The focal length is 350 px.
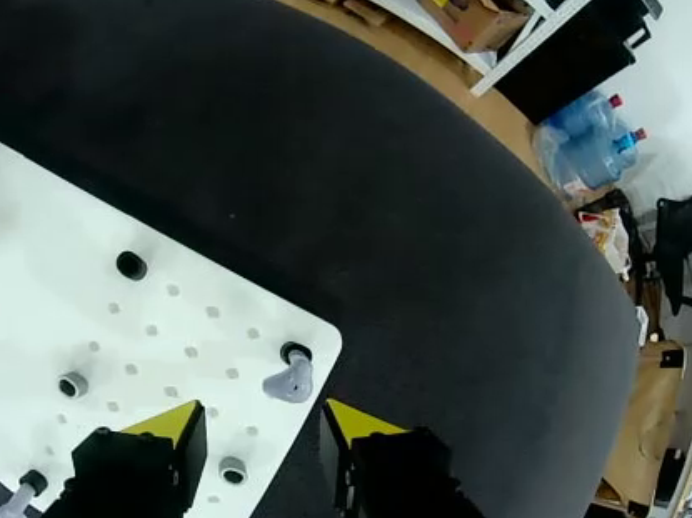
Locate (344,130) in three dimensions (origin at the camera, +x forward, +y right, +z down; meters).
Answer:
(0.187, 0.001, -0.071)

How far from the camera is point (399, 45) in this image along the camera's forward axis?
1.282 m

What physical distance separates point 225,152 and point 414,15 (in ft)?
4.554

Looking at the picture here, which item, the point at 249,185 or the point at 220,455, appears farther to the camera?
the point at 249,185

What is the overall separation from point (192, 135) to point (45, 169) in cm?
7.8

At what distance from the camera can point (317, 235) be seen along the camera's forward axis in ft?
0.556

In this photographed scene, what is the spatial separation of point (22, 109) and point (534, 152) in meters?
1.772

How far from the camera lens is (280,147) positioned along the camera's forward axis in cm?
17.2

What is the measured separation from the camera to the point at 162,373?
0.420ft

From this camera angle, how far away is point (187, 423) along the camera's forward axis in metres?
0.081

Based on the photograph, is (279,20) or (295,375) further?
(279,20)

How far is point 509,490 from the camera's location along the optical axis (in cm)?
19.0

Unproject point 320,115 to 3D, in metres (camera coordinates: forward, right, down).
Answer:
(0.184, -0.011, -0.079)

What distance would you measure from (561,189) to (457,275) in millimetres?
1582

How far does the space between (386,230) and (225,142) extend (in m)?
0.093

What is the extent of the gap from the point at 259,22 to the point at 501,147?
0.186 meters

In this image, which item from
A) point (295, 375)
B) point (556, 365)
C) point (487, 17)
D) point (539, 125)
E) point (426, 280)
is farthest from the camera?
point (539, 125)

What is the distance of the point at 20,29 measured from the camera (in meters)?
0.125

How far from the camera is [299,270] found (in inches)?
6.43

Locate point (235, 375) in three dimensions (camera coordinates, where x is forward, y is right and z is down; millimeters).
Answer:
(139, -46, 50)

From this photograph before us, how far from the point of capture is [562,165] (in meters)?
1.362

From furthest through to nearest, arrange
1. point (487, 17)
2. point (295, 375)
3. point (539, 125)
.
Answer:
point (539, 125)
point (487, 17)
point (295, 375)

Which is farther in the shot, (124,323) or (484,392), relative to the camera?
(484,392)
